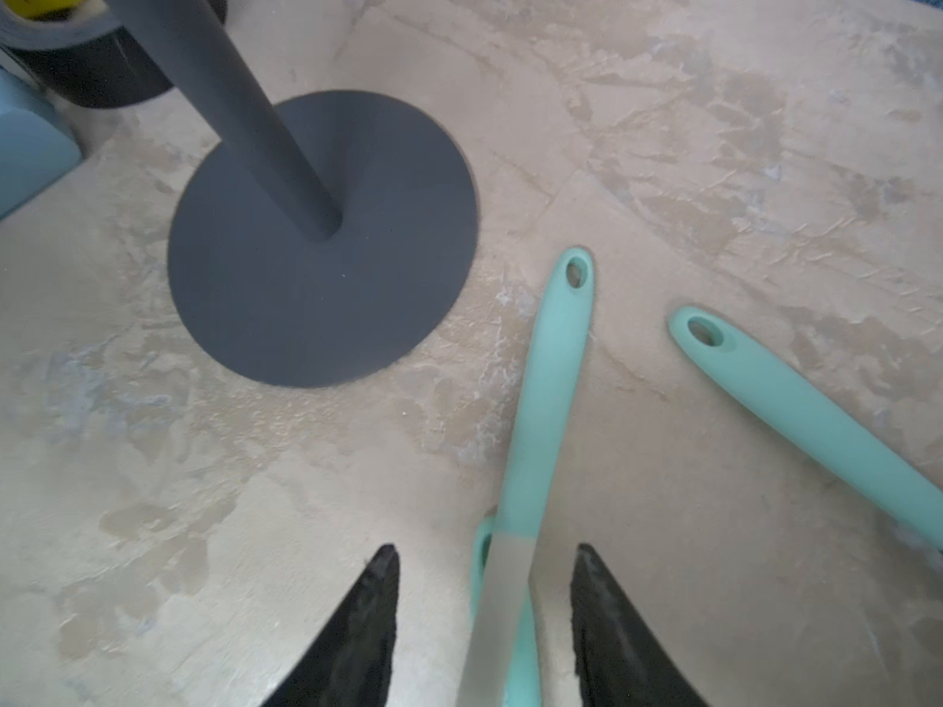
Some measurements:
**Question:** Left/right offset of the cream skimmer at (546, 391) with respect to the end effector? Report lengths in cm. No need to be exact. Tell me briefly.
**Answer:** 2 centimetres to the right to line up with the cream skimmer at (546, 391).

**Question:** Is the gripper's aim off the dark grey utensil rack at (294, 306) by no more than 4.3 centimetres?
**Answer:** no

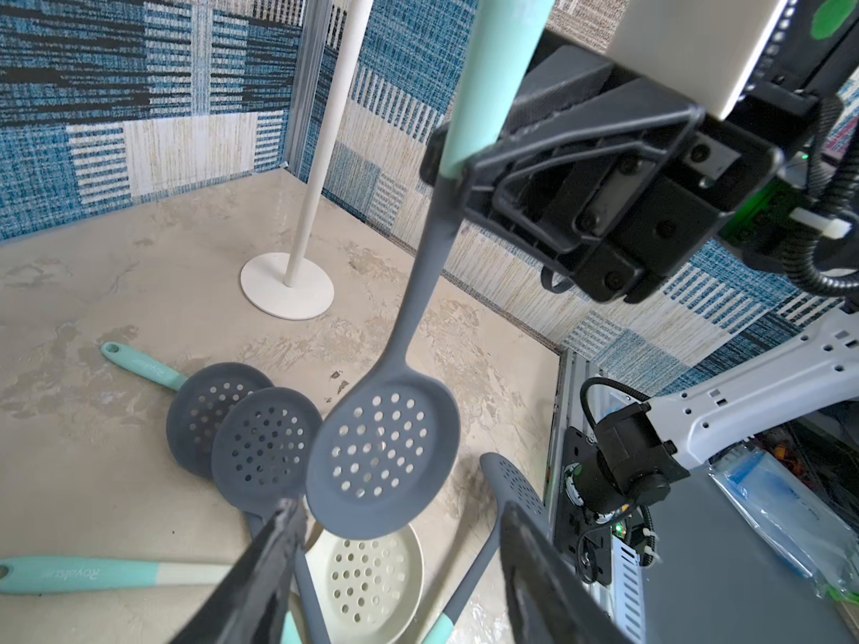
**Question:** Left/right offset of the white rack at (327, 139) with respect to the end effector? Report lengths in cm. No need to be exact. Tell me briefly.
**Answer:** 8 centimetres to the left to line up with the white rack at (327, 139).

